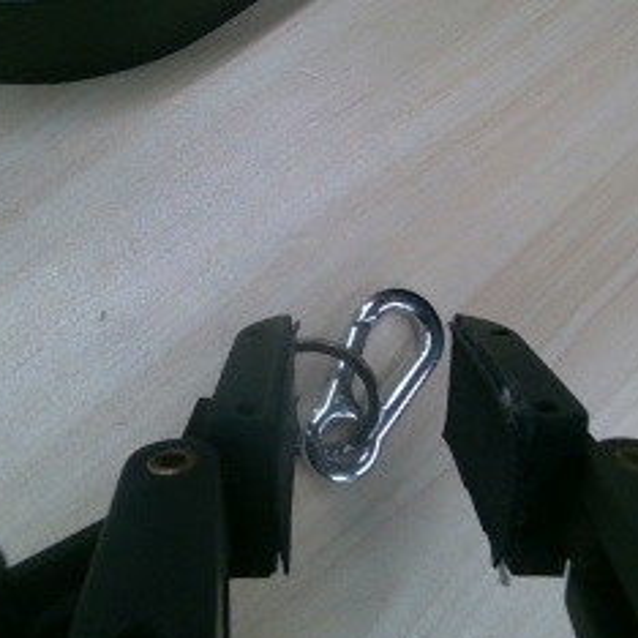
[INFO] length of the small silver carabiner (cm): 4.8
[INFO] lens-to-small silver carabiner distance (cm): 13.8
